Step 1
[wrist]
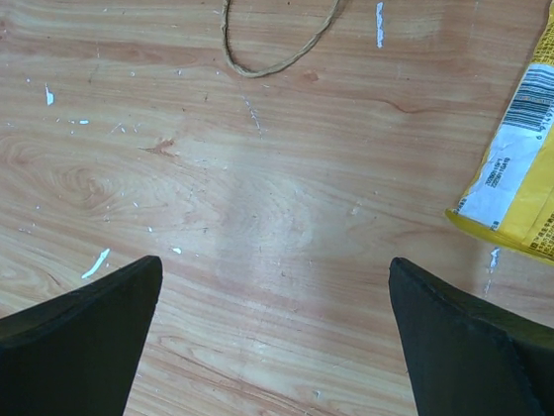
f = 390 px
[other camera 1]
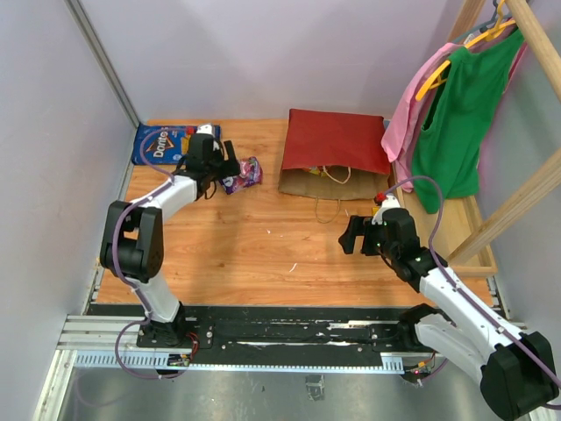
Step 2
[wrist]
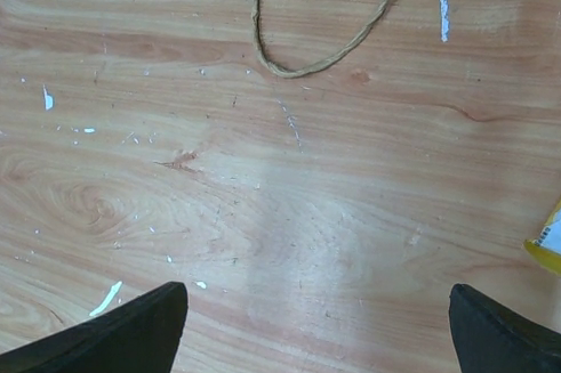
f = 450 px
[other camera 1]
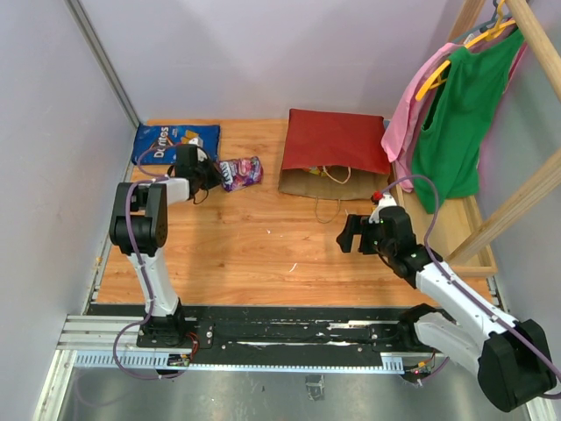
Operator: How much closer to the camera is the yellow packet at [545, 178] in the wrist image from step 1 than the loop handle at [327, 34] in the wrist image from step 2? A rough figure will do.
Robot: 55mm
